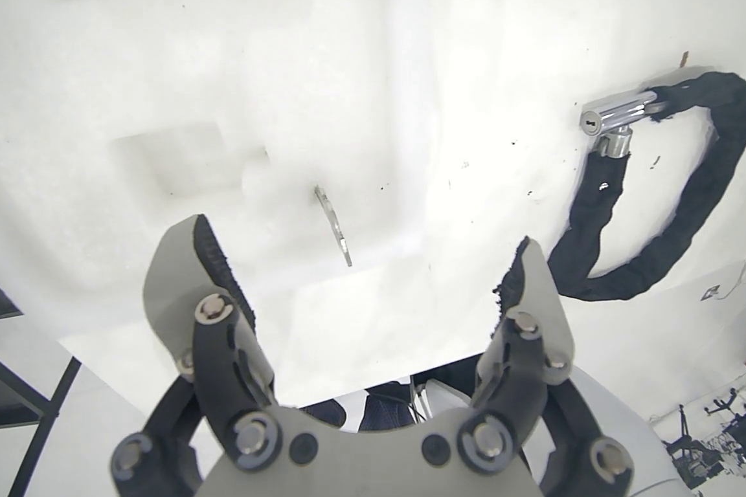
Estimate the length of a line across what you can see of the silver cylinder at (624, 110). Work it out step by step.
Real size ≈ 5.1 cm
Endpoints: (580, 125), (655, 100)
Size in the image = √((655 - 580)² + (125 - 100)²) = 79 px
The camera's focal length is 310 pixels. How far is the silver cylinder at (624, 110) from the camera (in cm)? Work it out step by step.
Distance = focal length × real size / size in the image = 310 × 5.1 / 79 = 20.0 cm
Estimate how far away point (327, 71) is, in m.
0.119
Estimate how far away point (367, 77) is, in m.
0.121
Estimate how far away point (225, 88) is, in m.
0.117
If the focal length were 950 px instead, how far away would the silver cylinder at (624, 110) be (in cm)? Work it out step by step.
Distance = focal length × real size / size in the image = 950 × 5.1 / 79 = 61.3 cm
